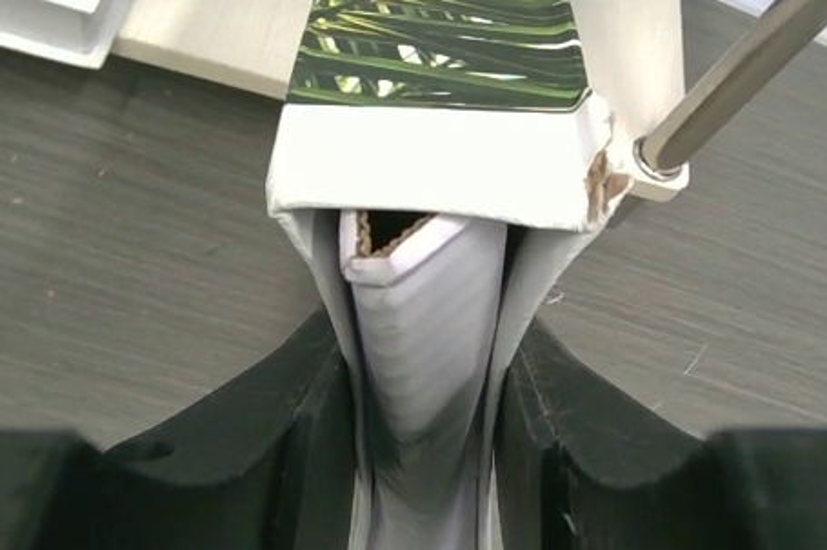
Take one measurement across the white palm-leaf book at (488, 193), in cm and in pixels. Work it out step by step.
True span ≈ 4.0 cm
Edges: (286, 229), (619, 171)
Apparent span = sqrt((619 - 286)^2 + (229 - 171)^2) = 338 px
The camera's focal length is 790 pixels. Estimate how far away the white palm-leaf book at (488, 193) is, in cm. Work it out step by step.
Depth = focal length * true span / apparent span = 790 * 4.0 / 338 = 9.3 cm
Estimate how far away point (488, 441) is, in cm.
11.4
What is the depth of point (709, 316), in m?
0.48
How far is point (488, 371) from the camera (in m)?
0.11
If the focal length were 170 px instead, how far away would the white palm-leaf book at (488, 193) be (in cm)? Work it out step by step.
Depth = focal length * true span / apparent span = 170 * 4.0 / 338 = 2.0 cm
